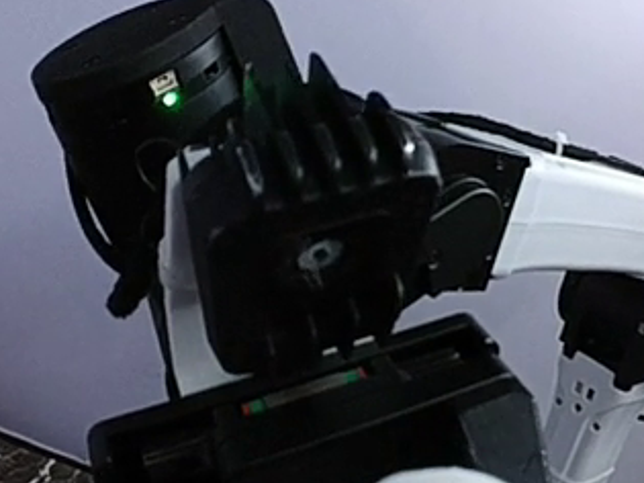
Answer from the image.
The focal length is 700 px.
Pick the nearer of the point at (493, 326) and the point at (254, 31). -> the point at (254, 31)
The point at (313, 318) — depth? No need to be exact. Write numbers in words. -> one hundred eighteen millimetres
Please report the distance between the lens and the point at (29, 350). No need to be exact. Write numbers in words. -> seven hundred forty-three millimetres
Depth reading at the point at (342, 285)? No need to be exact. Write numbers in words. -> one hundred thirteen millimetres
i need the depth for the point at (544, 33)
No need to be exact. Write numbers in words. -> six hundred thirty-four millimetres
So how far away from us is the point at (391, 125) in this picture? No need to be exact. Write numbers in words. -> ninety-six millimetres
